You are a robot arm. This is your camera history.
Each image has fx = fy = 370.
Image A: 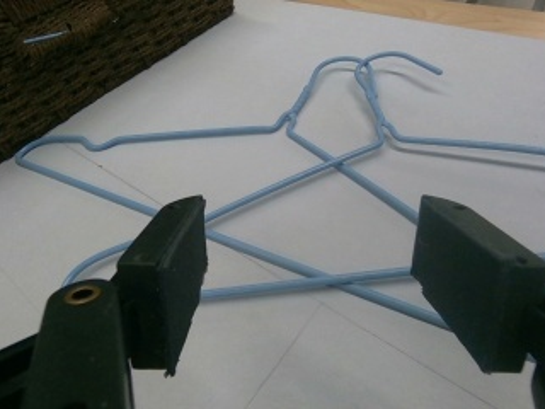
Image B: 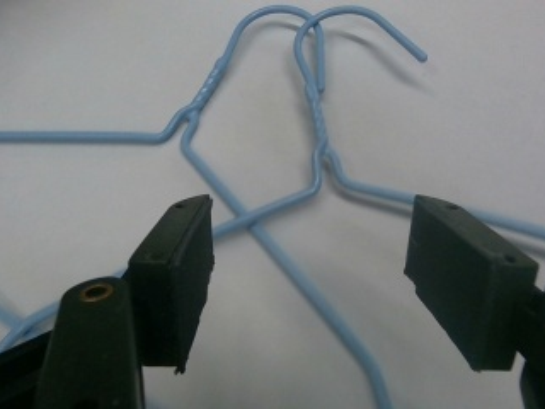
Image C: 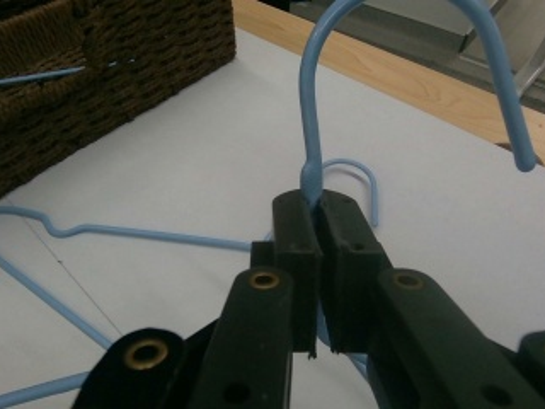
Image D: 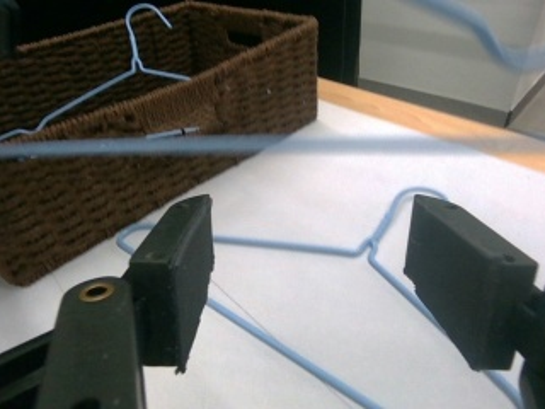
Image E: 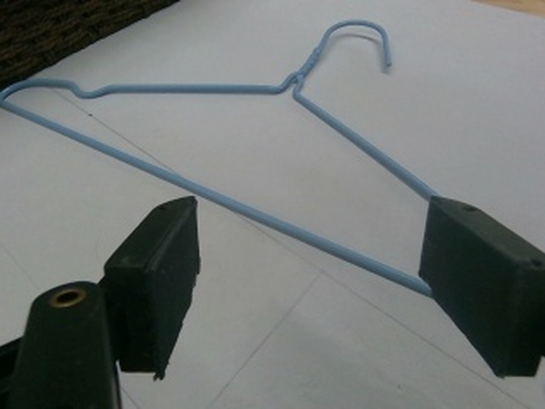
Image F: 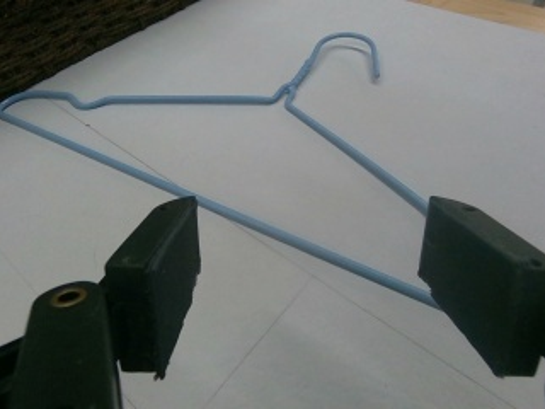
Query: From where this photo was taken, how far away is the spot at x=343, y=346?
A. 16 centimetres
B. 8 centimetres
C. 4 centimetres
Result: A.
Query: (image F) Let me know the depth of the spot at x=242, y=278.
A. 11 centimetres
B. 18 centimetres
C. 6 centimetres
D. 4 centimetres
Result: B.
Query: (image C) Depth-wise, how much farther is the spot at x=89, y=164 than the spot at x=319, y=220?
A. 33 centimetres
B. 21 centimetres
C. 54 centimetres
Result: B.
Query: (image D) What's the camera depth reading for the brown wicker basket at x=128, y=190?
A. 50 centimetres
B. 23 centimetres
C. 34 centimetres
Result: C.
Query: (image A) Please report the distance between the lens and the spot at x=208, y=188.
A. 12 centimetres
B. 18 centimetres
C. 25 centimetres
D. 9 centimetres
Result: C.
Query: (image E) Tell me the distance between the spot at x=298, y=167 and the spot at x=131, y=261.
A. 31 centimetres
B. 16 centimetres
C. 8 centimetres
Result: B.
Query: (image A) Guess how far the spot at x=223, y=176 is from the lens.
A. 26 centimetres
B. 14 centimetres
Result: A.
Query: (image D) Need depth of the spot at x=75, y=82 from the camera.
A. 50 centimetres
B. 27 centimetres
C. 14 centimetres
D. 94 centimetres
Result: A.
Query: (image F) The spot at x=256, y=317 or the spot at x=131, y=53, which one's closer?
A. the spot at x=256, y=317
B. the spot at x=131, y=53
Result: A.
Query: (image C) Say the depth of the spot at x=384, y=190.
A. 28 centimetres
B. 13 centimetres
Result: A.
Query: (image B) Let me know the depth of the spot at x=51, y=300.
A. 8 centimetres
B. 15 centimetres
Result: B.
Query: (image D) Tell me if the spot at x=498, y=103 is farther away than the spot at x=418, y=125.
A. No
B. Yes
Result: B.
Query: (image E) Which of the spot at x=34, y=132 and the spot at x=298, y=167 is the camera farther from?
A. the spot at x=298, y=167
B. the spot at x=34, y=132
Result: B.
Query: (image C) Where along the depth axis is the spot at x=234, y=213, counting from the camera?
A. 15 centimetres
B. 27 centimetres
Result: B.
